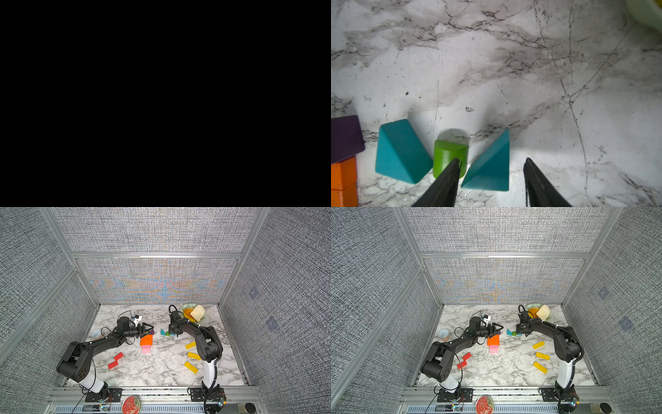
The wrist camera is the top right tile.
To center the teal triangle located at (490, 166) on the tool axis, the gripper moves two millimetres left and three millimetres up.
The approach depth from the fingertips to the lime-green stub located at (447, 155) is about thirteen millimetres.
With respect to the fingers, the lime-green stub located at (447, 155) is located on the left.
